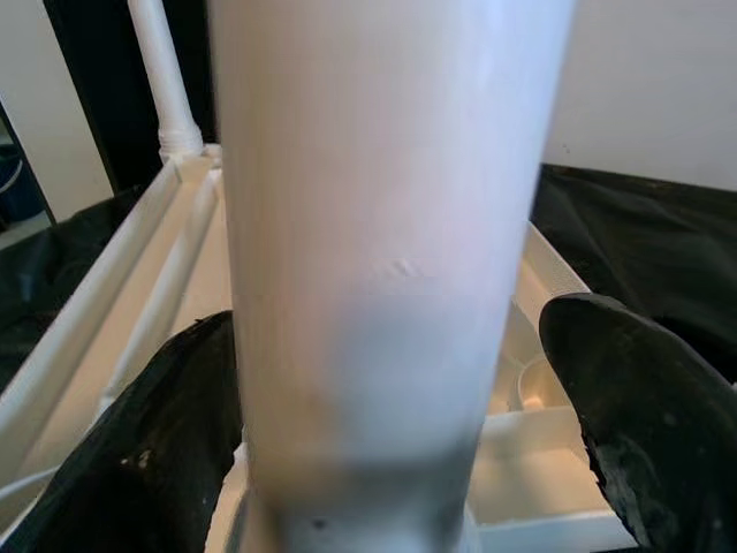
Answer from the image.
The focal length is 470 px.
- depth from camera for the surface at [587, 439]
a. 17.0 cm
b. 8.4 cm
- b
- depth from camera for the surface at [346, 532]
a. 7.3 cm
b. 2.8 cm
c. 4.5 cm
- a
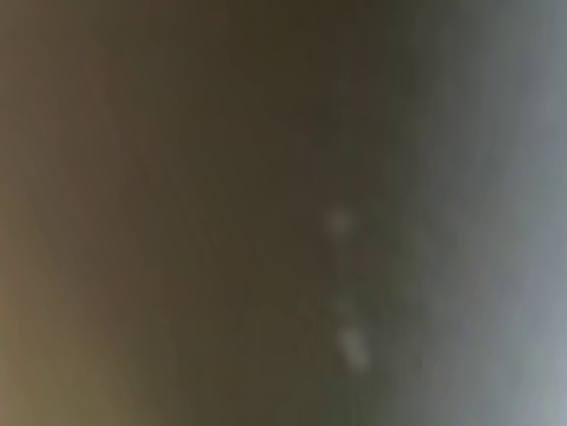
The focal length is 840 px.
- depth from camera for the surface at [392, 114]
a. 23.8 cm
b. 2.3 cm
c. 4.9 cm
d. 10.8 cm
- c
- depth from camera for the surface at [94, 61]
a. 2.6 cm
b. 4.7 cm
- b
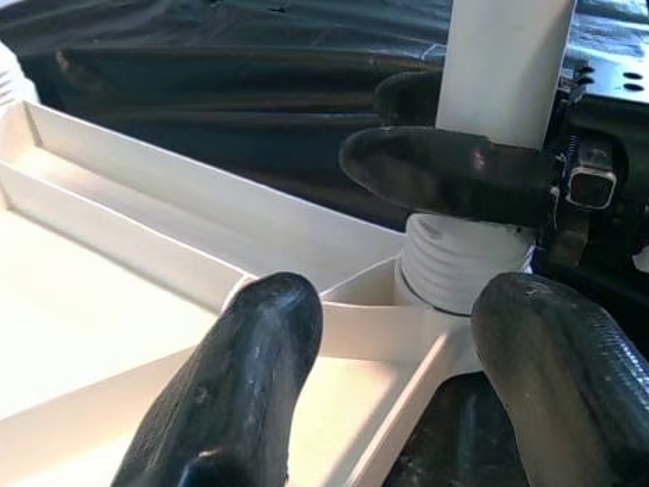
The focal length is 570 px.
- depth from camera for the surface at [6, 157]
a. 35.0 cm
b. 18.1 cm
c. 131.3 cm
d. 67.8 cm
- a
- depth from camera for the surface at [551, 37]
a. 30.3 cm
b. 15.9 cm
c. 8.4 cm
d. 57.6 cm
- b
